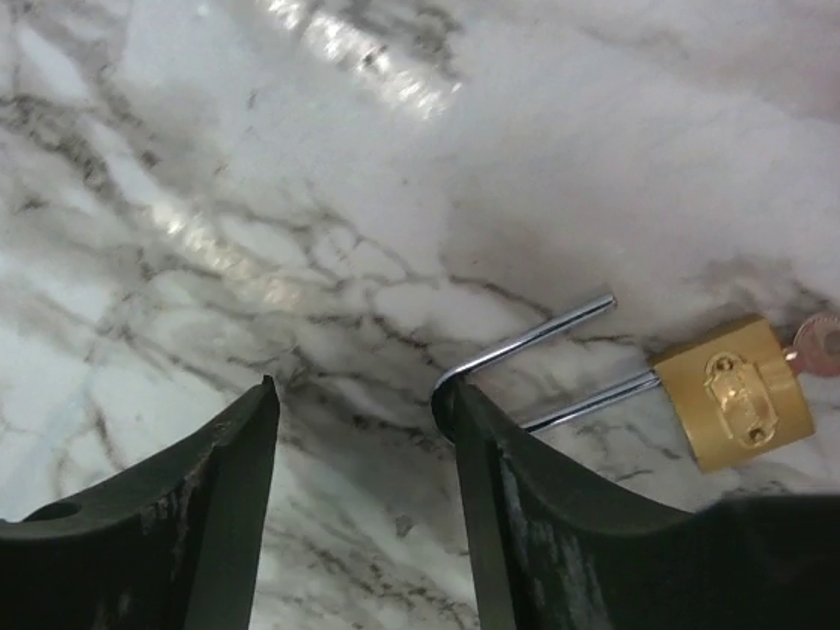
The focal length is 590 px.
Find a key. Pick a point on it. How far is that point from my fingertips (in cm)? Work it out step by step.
Where the fingertips would meet: pixel (363, 399), depth ≈ 14.9 cm
Key: pixel (827, 344), depth ≈ 13.0 cm
Ahead = object depth - fingertip depth = 13.0 - 14.9 = -1.9 cm
Right of the fingertips ≈ 10.4 cm
Down from the fingertips ≈ -1.5 cm
Straight-line distance = √(ahead² + right² + down²) = √((-1.9)² + 10.4² + (-1.5)²) = 10.7 cm
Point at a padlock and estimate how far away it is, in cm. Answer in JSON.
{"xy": [730, 382], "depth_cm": 13.3}
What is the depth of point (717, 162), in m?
0.130
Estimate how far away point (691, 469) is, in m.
0.149
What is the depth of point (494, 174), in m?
0.137
